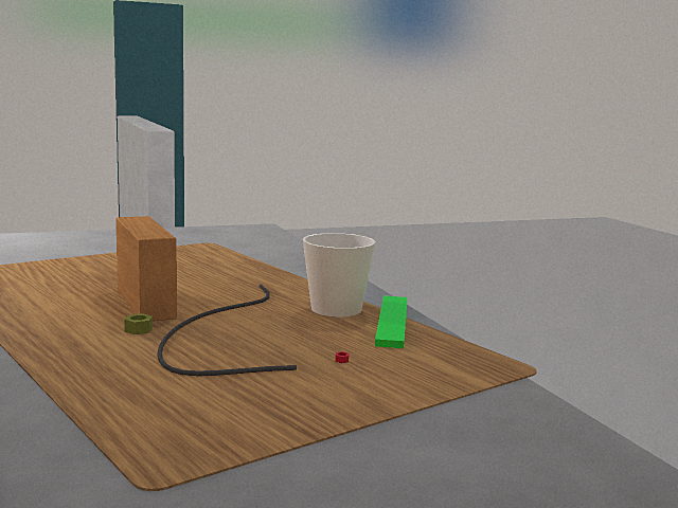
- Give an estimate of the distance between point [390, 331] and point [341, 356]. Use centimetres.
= 9
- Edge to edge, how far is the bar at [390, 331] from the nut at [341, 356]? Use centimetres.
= 5
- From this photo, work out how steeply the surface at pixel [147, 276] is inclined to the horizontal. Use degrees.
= 90
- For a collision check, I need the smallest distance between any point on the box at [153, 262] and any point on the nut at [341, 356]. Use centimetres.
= 20
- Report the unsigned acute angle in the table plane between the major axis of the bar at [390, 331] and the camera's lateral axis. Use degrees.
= 84
